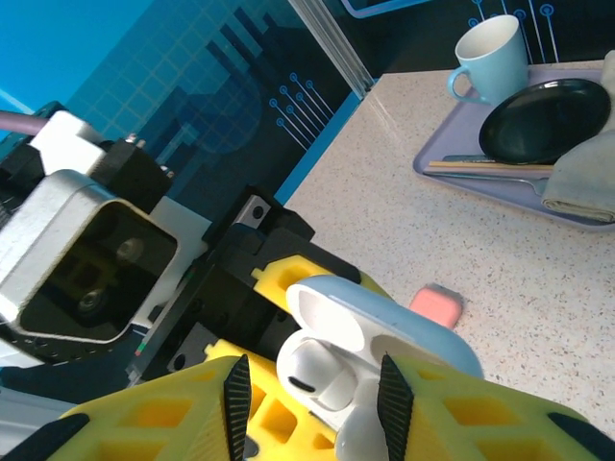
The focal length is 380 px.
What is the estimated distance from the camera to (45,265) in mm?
93

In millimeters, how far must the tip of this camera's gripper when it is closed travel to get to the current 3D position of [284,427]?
54

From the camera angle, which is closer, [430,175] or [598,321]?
[598,321]

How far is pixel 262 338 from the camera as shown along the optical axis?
16.3 cm

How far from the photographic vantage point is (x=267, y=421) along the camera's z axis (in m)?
0.132

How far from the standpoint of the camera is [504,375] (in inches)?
14.94

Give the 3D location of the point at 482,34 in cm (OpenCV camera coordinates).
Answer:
(25.2, -29.0, 53.8)

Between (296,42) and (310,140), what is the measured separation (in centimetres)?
21.0

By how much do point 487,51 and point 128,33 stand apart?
57.7cm

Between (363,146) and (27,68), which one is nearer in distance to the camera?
(27,68)

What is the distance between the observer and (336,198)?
27.72 inches

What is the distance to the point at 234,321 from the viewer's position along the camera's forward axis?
16.0 cm

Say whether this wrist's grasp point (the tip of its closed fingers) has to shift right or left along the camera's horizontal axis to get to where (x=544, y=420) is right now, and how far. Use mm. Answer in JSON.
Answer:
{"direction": "right", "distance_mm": 36}

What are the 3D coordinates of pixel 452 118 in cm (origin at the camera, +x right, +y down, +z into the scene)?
(23.6, -19.1, 61.8)

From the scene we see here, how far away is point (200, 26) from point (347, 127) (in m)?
0.346

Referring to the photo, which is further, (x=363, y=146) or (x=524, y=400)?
(x=363, y=146)

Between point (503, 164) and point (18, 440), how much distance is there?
2.110ft

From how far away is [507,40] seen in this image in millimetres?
486

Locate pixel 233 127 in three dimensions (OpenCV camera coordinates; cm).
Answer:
(-15.4, -22.1, 77.3)

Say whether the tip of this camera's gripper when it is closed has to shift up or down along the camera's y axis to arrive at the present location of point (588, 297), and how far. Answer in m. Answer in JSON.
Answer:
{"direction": "down", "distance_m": 0.028}

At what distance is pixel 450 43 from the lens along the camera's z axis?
65.7 cm

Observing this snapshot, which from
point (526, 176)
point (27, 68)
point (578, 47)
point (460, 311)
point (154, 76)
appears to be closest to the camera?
point (460, 311)

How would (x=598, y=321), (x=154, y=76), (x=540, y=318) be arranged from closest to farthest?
(x=598, y=321) < (x=540, y=318) < (x=154, y=76)

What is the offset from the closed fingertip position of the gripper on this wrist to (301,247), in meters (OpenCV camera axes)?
(-0.004, -0.030, 0.048)

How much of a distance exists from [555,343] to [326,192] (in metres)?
0.464

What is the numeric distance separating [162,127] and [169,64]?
0.112m

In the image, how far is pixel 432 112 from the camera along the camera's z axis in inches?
26.29
